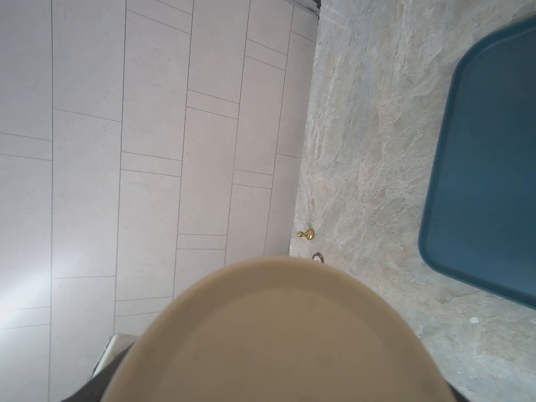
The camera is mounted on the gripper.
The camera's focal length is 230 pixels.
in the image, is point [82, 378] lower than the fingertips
Yes
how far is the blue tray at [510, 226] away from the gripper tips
About 304 millimeters
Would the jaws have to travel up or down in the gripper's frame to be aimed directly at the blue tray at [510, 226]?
Down
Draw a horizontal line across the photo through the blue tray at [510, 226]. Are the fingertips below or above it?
Below
